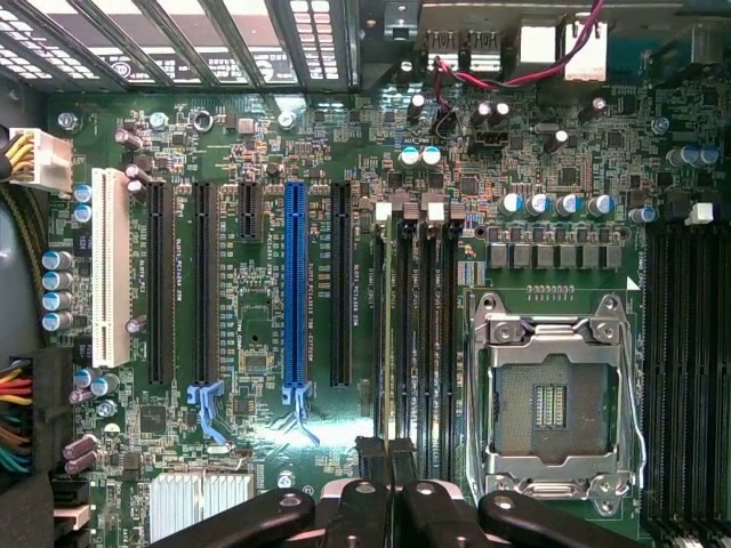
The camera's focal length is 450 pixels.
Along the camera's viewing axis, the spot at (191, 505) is 7.9 in out.
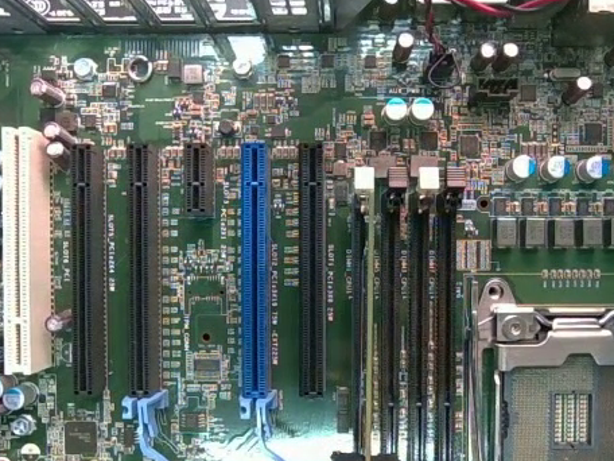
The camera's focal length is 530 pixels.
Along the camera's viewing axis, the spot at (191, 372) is 7.8 in out.
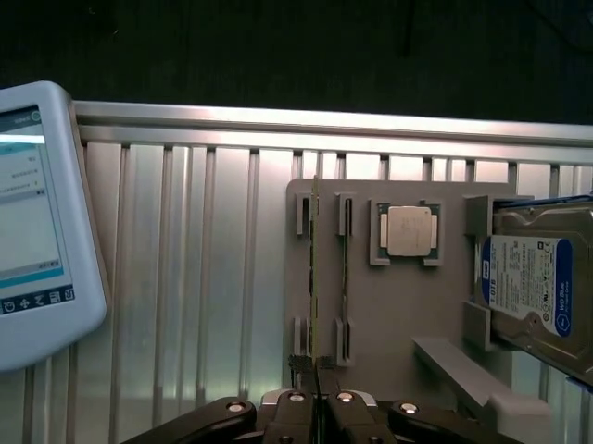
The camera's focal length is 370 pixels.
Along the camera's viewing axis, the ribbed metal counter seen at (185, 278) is 13.1 in out.
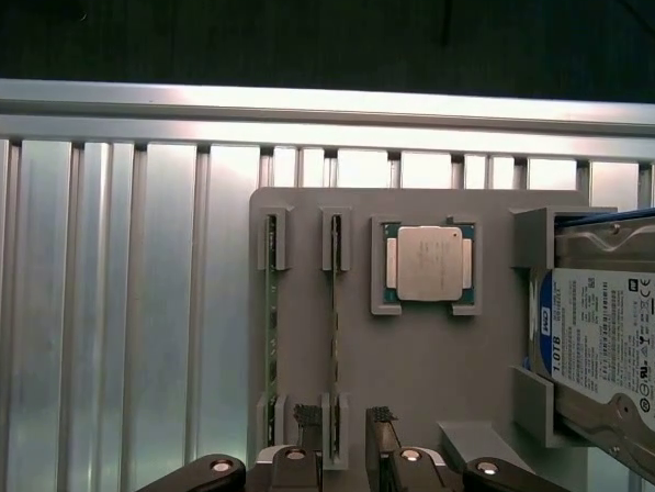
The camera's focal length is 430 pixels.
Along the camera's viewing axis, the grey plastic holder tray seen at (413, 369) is 10.2 in out.
